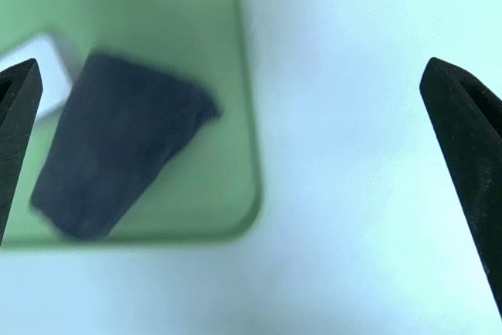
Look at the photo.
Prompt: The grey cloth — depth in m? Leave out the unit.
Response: 0.294

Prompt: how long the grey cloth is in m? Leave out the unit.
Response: 0.117

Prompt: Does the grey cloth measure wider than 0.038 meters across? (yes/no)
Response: Yes.

